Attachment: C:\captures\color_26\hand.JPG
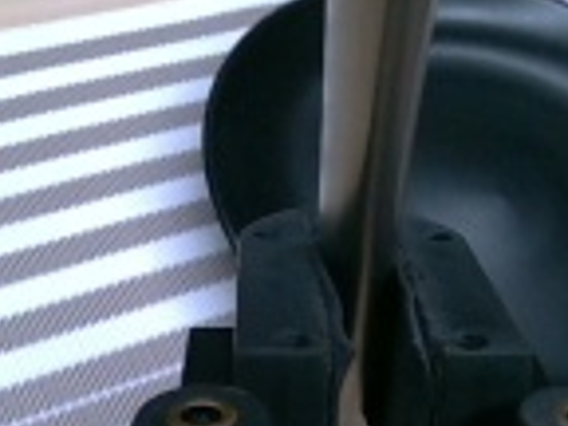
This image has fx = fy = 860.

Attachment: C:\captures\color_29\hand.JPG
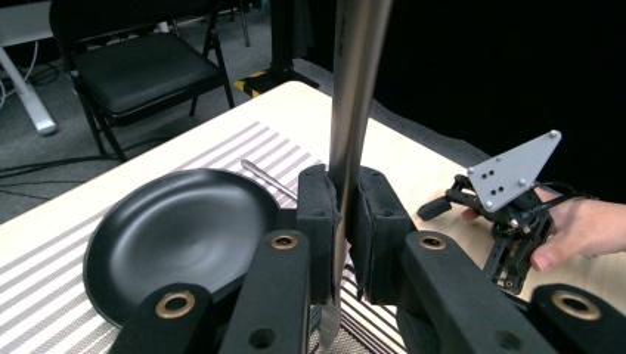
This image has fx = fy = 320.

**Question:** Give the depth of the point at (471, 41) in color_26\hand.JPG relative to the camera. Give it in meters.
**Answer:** 0.352

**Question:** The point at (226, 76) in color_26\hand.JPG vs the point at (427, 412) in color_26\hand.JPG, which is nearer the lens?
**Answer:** point at (427, 412) in color_26\hand.JPG

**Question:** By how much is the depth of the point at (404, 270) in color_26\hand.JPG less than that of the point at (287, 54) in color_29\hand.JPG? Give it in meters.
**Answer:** 1.496

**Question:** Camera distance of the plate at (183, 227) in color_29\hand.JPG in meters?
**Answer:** 0.378

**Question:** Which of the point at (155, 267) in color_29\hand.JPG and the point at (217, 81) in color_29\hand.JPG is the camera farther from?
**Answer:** point at (217, 81) in color_29\hand.JPG

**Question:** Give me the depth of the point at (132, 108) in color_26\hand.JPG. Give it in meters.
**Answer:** 0.317

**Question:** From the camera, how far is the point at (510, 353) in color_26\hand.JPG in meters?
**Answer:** 0.078

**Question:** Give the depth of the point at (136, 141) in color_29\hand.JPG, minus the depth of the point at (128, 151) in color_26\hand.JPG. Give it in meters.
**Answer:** 1.107

